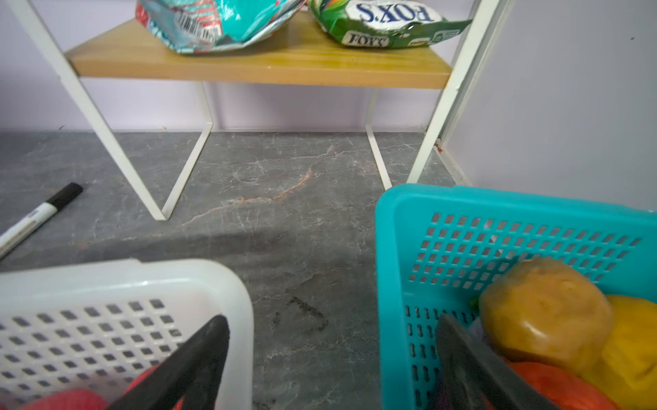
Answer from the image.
(1) Which side, left or right, should the arm veer to deliberately nudge the white basket @ (94, 322)?
Solution: Left.
(2) To close the horizontal gap between the yellow fruit @ (546, 312) and the gripper by moving only the gripper, should it be shifted left or right?
Solution: Right.
